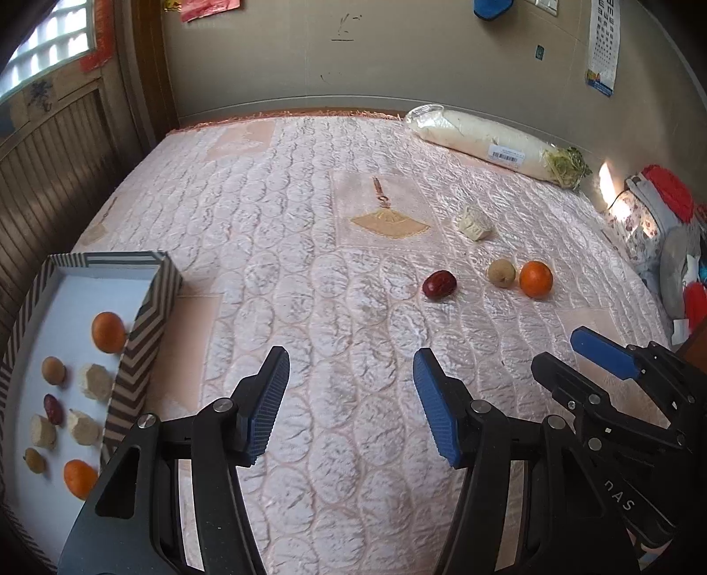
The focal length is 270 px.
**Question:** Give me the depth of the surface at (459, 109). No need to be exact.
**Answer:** about 60 centimetres

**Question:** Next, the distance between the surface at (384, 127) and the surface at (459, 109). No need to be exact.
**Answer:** about 39 centimetres

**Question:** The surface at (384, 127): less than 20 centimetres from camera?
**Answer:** no

